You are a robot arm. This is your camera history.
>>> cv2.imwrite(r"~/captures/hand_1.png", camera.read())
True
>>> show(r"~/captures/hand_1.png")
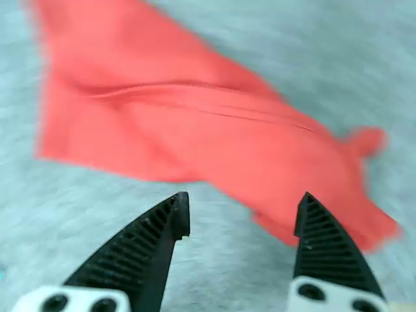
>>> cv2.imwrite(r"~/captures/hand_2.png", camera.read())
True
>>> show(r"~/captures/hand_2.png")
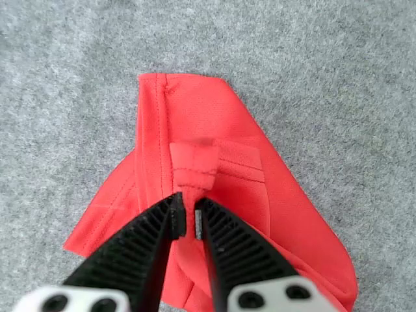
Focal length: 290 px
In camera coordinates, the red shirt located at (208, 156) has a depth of 0.133 m.
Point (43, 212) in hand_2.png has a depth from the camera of 0.205 m.
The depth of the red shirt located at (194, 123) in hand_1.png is 0.254 m.
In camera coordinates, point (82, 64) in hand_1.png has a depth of 0.242 m.
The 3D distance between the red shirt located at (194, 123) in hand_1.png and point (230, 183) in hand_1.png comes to 0.062 m.
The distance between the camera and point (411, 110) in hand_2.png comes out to 0.205 m.
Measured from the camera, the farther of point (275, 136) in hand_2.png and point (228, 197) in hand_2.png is point (275, 136) in hand_2.png.
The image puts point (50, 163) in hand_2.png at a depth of 0.197 m.
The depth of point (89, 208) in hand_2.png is 0.194 m.
